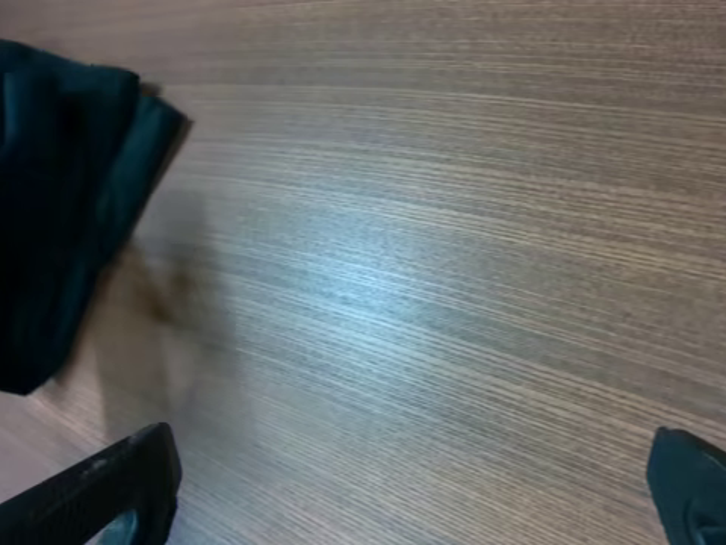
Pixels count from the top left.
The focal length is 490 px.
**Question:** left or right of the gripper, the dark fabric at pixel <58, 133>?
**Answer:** left

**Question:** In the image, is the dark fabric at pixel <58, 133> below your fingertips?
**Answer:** no

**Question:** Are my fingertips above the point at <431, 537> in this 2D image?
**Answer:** yes

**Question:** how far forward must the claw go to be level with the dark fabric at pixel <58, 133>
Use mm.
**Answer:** 318 mm

